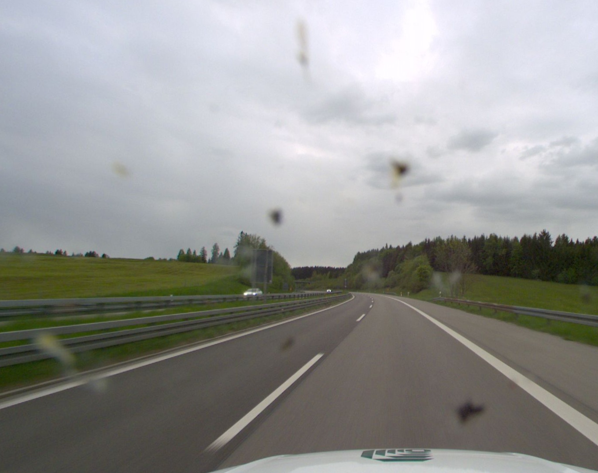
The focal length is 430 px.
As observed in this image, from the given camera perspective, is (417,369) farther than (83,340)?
No

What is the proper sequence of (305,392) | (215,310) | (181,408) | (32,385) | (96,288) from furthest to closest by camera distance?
(96,288) > (215,310) > (32,385) > (305,392) > (181,408)

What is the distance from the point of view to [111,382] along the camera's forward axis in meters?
8.32

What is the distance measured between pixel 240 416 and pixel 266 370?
311 cm

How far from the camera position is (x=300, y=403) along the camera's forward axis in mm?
5731

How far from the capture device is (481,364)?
25.2 feet

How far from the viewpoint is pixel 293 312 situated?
27.5 meters

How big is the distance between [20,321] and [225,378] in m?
6.31

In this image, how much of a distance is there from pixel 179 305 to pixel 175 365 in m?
10.3

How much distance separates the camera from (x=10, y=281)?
70506 mm

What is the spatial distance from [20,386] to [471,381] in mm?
7433

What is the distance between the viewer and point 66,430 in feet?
17.7

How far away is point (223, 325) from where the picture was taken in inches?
651

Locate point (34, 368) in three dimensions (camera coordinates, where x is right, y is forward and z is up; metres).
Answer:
(-4.53, 8.49, -2.34)

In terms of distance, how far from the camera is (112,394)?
7144 millimetres

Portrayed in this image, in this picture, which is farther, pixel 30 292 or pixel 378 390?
pixel 30 292

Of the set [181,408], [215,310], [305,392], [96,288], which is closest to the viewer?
[181,408]

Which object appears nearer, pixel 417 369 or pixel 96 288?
pixel 417 369

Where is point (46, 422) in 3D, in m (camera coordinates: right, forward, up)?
(-3.03, 5.83, -2.29)

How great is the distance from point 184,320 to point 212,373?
7.30m

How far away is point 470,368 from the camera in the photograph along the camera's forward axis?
7455mm

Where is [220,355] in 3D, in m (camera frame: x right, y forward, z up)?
(-1.86, 11.13, -2.96)

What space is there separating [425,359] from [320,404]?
13.0ft
